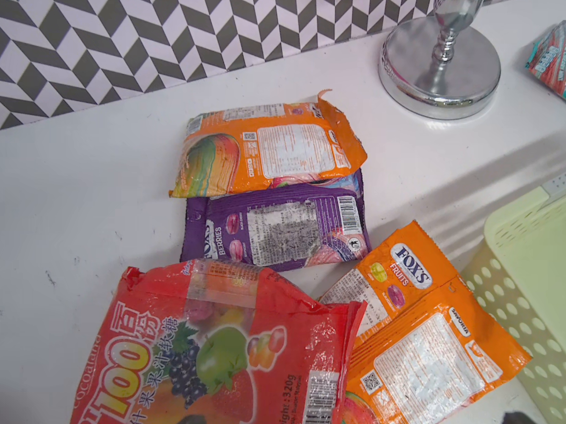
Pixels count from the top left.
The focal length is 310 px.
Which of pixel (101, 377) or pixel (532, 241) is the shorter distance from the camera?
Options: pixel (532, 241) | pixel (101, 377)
pixel (101, 377)
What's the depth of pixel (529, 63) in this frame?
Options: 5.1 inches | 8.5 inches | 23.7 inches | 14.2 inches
14.2 inches
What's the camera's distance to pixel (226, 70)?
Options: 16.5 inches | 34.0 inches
16.5 inches
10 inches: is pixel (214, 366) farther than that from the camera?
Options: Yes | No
No
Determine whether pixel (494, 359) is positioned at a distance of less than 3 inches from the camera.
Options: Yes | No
No
